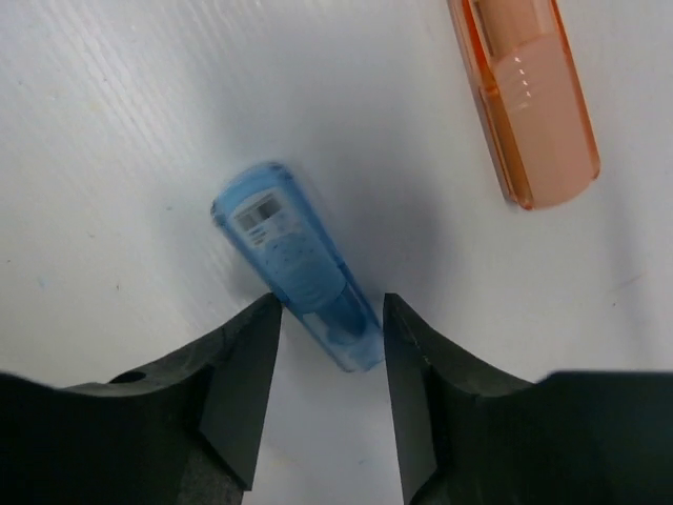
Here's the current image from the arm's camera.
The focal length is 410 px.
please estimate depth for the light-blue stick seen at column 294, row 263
12.8 cm

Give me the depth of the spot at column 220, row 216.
12.7 cm

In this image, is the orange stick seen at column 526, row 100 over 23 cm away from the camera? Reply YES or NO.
NO

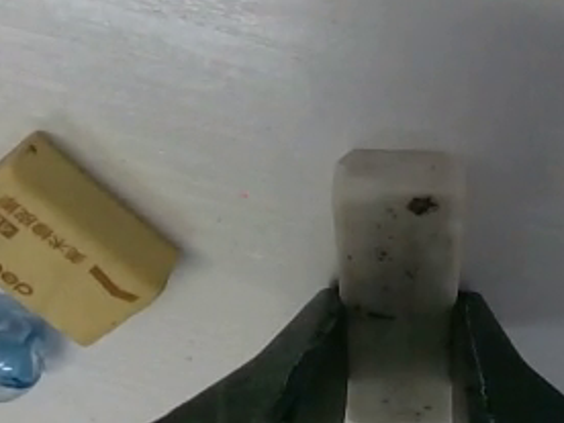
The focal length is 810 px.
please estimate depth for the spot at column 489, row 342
11.3 cm

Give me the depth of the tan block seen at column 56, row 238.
13.8 cm

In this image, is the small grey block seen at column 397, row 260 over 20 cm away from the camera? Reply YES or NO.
NO

